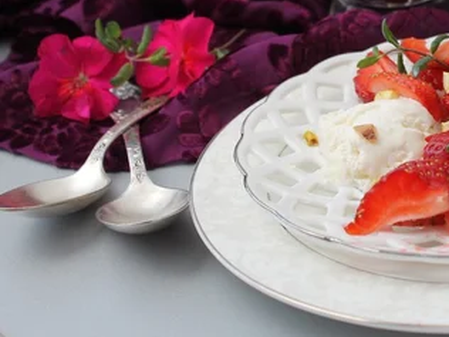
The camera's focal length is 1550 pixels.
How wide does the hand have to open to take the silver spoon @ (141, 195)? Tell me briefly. 3.8 centimetres or so.
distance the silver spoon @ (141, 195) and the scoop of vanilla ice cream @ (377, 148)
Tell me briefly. It comes to 10.8 centimetres.
